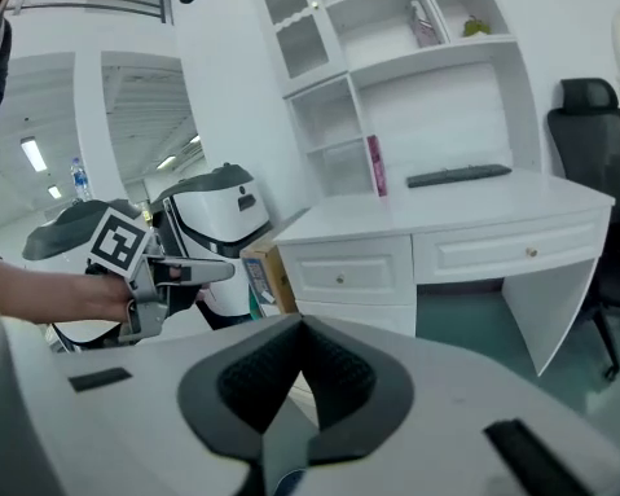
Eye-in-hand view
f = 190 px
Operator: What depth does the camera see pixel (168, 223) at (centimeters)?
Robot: Depth: 99.2 centimeters.
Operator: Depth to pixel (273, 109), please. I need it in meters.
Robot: The camera is 1.041 meters from pixel (273, 109).
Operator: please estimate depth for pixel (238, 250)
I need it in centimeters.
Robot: Depth: 103.7 centimeters.
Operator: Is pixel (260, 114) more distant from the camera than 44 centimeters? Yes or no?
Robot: Yes.
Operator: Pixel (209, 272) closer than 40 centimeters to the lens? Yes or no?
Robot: Yes.
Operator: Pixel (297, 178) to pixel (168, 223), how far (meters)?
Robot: I get 0.858 meters.
